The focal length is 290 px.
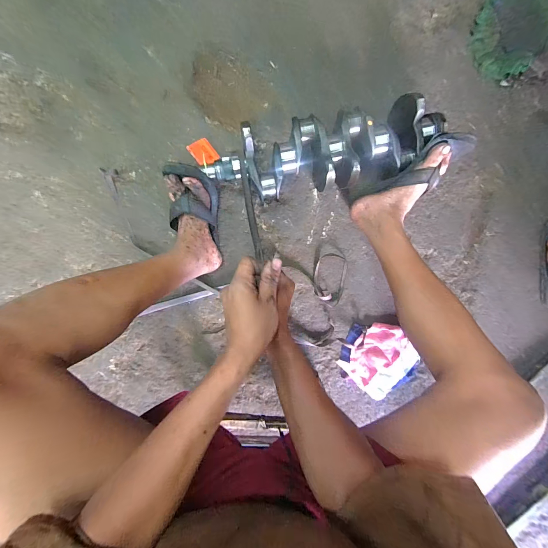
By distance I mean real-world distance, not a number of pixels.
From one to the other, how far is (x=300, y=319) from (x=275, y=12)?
2.363 ft

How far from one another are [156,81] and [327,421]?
75.2 centimetres

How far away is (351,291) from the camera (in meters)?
0.764

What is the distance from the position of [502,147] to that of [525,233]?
24.3 cm

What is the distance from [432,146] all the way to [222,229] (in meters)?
0.491

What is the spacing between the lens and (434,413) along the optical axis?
43.3 centimetres

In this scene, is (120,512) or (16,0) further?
(16,0)

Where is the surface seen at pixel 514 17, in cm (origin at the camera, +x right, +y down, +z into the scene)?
(58.5, -62.4, 68.9)

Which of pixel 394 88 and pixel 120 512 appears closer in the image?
pixel 120 512

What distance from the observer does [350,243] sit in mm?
741

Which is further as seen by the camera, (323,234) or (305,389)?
(323,234)

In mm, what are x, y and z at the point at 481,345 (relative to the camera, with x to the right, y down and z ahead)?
(324, 112, 448)

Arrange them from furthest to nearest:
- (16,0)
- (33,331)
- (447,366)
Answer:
(16,0)
(447,366)
(33,331)

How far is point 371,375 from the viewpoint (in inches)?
31.43

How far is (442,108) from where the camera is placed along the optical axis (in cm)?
71.3

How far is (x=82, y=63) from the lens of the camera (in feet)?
2.069

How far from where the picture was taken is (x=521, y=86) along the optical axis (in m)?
0.717

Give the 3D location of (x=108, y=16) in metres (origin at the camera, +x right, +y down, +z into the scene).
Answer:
(-0.358, -0.559, 0.625)

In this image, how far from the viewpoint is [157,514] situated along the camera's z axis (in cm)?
27.9

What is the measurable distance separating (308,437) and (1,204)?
0.808 metres

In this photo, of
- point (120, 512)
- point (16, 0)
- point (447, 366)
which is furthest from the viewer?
point (16, 0)

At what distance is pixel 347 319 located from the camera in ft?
2.544

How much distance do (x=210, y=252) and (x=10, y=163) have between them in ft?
1.599
